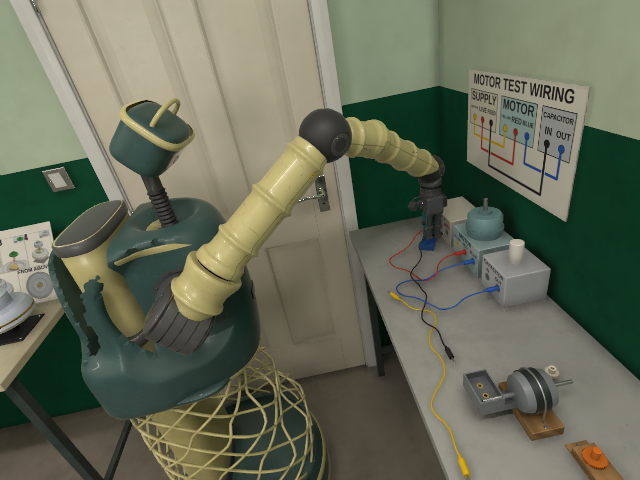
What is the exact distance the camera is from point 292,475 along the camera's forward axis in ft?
4.286

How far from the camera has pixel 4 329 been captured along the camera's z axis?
3.894 feet

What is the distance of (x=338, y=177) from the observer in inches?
55.65

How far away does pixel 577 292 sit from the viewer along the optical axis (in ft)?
2.882

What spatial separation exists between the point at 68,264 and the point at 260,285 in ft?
2.836

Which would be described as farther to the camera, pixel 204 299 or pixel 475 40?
pixel 475 40

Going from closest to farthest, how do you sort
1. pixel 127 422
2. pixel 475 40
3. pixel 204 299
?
pixel 204 299
pixel 475 40
pixel 127 422

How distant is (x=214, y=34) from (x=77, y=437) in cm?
201.2

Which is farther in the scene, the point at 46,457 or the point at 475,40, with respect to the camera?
the point at 46,457

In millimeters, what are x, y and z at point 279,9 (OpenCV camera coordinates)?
(-126, -718, 1141)

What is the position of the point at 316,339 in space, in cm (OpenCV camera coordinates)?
(-1.7, 49.5, 182.3)

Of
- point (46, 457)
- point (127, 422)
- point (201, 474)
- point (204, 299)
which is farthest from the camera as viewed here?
point (46, 457)

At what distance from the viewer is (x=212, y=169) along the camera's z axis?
1365 mm

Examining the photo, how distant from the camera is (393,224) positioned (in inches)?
58.17

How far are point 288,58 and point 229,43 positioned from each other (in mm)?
192

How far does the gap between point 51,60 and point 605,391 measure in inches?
66.26

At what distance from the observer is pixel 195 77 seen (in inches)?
47.42

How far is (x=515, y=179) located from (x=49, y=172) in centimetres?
161.2

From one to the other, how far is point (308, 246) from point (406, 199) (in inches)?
18.99

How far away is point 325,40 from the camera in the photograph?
1.182 m

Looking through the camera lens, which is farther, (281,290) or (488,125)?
(281,290)

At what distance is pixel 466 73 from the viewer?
1.182m

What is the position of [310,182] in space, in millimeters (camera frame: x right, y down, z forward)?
(-20, -124, 789)
